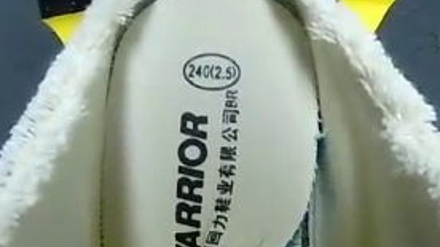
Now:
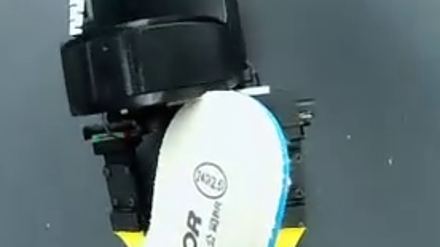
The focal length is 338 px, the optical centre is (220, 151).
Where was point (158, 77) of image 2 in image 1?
moved
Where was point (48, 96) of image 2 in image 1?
out of view
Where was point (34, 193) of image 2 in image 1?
out of view
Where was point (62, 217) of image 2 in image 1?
out of view
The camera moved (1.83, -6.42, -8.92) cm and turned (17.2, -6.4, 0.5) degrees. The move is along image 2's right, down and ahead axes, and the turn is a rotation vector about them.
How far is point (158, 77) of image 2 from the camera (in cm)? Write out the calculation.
Same point in image 1: it moved, so can't triangulate
Depth ~ 10.5 cm
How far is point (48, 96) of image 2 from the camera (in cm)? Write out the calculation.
Same point in image 1: out of view, so can't triangulate
Depth ~ 29.9 cm
